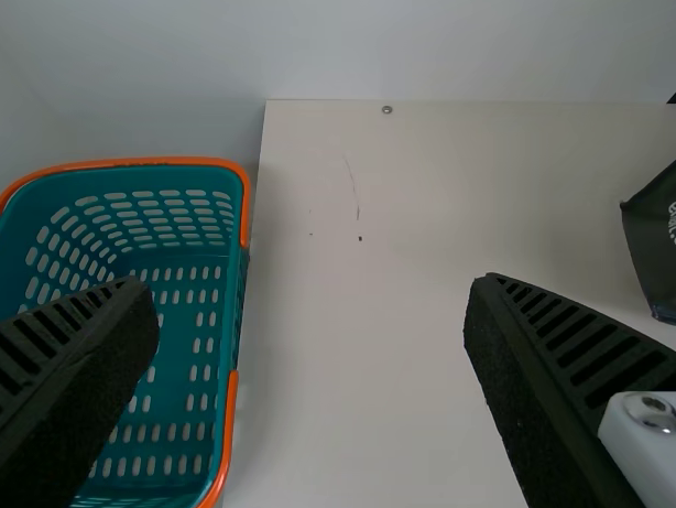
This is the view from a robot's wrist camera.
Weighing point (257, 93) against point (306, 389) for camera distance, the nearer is point (306, 389).
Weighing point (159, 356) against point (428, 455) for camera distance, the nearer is point (428, 455).
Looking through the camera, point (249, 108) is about 633 millimeters away.
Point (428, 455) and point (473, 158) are 363 millimeters apart.
